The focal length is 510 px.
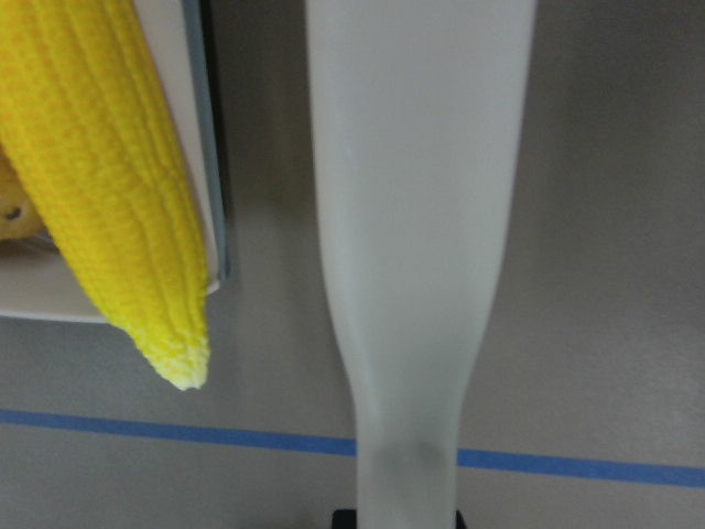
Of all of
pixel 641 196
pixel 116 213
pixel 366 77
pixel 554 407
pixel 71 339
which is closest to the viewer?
pixel 366 77

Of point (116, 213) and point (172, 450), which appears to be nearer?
point (116, 213)

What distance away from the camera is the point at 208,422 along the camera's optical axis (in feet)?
0.889

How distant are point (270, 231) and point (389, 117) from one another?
10.8 centimetres

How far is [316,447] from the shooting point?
0.258m

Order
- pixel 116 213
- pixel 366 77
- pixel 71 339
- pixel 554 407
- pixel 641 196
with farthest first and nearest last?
pixel 71 339 > pixel 554 407 > pixel 641 196 > pixel 116 213 > pixel 366 77

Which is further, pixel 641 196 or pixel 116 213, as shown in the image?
pixel 641 196

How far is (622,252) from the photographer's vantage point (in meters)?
0.188

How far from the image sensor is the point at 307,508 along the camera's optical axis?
0.903ft

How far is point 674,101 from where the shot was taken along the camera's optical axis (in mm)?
167

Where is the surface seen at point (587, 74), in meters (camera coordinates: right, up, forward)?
(0.078, 0.063, 0.170)

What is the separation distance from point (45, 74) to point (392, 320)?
0.367ft

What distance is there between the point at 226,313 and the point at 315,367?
0.163 feet

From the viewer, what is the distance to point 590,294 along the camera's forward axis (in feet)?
0.644

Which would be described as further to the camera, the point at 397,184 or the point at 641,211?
the point at 641,211

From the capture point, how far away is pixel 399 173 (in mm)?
127

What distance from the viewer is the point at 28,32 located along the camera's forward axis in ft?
0.424

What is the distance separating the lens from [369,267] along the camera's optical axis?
0.444ft

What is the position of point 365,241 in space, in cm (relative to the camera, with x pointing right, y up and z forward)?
(0.3, 0.6, 13.4)

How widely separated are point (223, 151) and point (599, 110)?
0.142m

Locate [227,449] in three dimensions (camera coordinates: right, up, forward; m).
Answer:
(-0.068, -0.100, 0.274)

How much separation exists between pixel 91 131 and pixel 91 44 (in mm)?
23

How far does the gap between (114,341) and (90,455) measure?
9.0 centimetres
